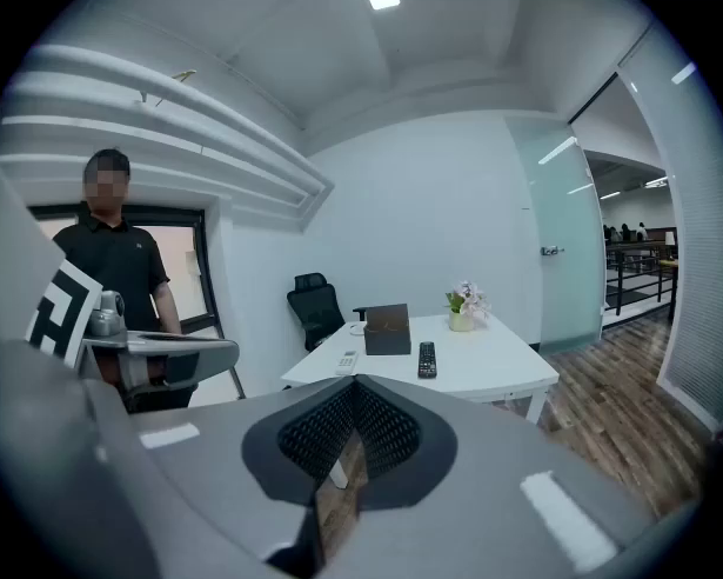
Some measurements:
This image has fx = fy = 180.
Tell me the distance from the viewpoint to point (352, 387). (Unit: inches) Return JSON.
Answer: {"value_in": 3.8}
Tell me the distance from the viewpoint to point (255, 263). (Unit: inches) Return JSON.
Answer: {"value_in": 53.8}
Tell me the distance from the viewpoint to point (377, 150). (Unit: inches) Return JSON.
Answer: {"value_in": 60.6}
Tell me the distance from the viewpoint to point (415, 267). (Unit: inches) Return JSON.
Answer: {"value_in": 63.5}
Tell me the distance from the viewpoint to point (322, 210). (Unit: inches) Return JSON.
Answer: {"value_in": 72.5}
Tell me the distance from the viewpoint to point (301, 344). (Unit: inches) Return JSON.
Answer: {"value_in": 67.9}
